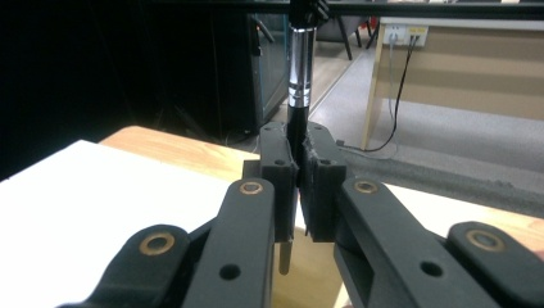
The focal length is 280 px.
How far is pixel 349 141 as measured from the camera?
174.5cm

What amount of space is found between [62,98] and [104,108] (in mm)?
178

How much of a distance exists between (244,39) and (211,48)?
197mm

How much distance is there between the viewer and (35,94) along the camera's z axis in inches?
38.99

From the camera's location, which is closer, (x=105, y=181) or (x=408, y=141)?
(x=105, y=181)

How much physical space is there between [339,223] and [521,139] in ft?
7.087

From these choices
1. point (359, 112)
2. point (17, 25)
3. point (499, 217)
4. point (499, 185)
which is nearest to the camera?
point (499, 217)

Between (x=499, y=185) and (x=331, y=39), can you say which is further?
(x=331, y=39)

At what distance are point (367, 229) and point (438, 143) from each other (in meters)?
1.899

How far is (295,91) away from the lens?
9.3 cm

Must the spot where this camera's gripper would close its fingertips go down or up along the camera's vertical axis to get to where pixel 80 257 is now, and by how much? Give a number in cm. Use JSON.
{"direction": "down", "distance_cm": 11.0}

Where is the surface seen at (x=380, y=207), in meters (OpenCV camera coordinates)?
(0.026, 0.013, 0.067)

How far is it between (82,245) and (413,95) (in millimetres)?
1436

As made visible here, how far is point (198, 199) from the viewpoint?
1.226 ft

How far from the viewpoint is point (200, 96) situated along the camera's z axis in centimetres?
143.3

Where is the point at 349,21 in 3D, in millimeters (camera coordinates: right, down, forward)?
(881, -1497, 3136)

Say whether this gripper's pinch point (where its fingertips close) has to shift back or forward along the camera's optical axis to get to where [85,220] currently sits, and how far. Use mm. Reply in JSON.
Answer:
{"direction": "forward", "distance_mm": 244}

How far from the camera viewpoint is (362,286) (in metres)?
0.069

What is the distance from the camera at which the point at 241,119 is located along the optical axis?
1.625 meters

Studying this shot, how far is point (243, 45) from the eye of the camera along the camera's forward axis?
54.33 inches

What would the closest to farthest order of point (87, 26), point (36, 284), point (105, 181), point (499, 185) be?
point (36, 284) < point (105, 181) < point (87, 26) < point (499, 185)

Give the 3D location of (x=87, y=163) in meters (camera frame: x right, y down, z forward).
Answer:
(-0.304, 0.016, 0.458)

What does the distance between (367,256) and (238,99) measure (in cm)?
152.9

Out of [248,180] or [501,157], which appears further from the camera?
[501,157]

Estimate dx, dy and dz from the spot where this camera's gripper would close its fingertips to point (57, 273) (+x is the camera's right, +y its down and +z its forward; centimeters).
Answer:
(-23.7, 12.2, 18.2)

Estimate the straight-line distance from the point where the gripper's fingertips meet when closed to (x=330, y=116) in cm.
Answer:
198.3

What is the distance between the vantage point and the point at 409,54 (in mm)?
1259
